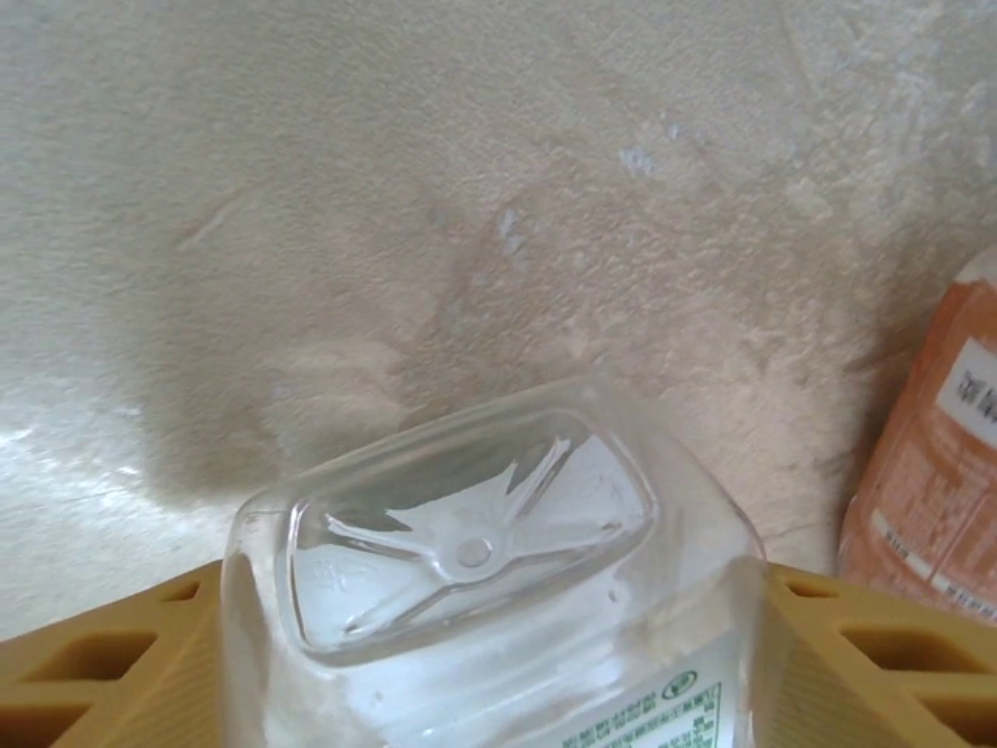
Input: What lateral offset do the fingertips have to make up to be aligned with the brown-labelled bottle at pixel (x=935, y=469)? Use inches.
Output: 3.2 in to the right
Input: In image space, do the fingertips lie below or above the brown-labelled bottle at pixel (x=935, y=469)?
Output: below
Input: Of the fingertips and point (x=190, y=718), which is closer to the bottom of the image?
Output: point (x=190, y=718)
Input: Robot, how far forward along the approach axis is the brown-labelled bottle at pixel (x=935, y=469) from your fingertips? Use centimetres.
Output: 2.4 cm
